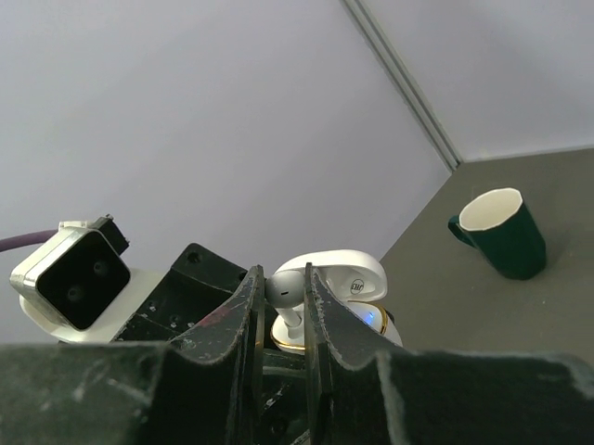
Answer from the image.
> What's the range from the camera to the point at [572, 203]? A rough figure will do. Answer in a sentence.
Its depth is about 55 cm.
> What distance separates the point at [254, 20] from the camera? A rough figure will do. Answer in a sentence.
It's about 69 cm away.
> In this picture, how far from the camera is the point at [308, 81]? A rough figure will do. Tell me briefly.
Around 75 cm.
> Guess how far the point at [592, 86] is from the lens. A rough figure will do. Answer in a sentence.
It's 58 cm away.
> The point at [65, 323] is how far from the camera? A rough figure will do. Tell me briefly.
About 18 cm.
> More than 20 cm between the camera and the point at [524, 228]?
yes
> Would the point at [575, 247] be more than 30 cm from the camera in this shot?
yes
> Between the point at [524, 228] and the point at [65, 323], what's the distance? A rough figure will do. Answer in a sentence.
It's about 50 cm.
